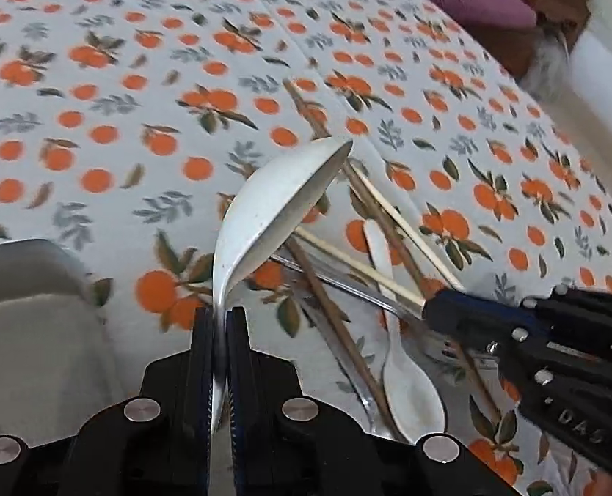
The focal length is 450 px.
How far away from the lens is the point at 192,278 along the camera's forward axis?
0.851 feet

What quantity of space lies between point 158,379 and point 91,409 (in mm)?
144

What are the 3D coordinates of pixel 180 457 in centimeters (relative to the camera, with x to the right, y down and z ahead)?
(-2.1, 3.8, 7.2)

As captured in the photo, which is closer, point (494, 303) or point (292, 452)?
point (292, 452)

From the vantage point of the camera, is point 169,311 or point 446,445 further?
point 169,311

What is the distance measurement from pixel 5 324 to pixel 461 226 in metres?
0.32

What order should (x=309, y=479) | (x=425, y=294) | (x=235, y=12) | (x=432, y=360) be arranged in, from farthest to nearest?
1. (x=235, y=12)
2. (x=425, y=294)
3. (x=432, y=360)
4. (x=309, y=479)

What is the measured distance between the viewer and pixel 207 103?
1.125 ft

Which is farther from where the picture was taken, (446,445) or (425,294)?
(425,294)

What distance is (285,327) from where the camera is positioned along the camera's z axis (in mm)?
259

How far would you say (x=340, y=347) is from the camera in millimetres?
261

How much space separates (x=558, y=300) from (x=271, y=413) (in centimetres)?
18.4

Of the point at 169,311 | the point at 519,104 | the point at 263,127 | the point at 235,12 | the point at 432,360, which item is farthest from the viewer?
the point at 519,104

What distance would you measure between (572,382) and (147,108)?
0.33 metres

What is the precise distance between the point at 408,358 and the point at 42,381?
0.21 metres

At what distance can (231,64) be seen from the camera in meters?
0.38

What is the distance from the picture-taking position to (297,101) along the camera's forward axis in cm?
37.3

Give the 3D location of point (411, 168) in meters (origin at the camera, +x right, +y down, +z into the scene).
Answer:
(0.088, -0.063, 0.364)

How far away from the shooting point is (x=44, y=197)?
25.8 cm

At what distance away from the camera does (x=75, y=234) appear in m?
0.25

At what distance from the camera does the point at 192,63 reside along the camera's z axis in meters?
0.37

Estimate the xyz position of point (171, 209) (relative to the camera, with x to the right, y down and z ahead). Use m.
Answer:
(-0.086, -0.024, 0.280)
